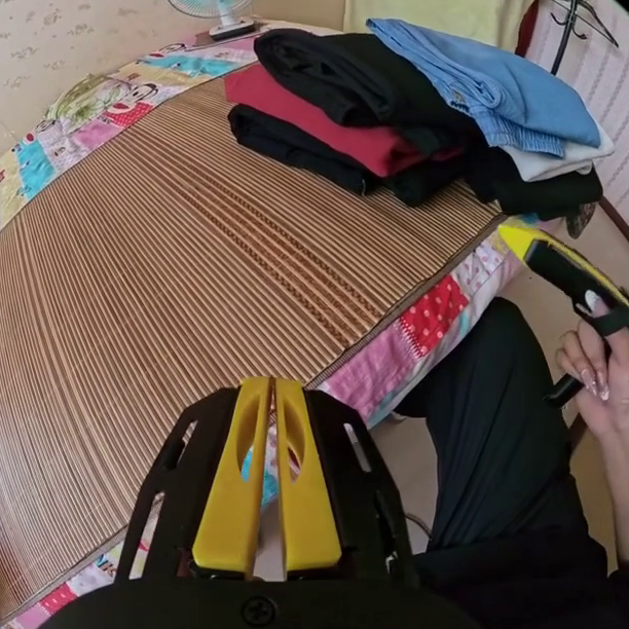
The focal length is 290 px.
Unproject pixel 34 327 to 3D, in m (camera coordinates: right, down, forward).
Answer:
(-0.486, -0.011, 0.362)

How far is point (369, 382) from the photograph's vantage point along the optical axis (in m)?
0.332

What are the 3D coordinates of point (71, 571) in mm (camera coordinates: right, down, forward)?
(-325, 327, 187)

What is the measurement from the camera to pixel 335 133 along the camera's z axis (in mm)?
376

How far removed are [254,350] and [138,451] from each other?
19.4 cm

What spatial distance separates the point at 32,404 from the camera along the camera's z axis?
0.985ft

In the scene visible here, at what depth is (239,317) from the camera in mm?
363

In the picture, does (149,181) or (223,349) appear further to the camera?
(149,181)

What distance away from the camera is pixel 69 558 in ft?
0.646

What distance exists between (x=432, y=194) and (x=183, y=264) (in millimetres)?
396

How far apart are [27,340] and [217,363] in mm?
383

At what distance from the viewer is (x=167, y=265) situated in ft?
1.334

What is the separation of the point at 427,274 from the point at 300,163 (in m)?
0.281

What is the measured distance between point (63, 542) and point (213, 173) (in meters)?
0.650

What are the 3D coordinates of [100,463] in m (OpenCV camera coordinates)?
(-0.273, 0.176, 0.268)

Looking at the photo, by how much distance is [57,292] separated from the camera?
1.282 ft

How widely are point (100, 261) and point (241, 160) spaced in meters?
0.310

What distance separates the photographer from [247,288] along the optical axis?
0.382 meters

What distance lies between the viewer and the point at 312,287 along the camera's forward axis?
37.7cm

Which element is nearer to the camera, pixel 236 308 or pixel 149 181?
pixel 236 308

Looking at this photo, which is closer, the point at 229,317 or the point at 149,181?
the point at 229,317
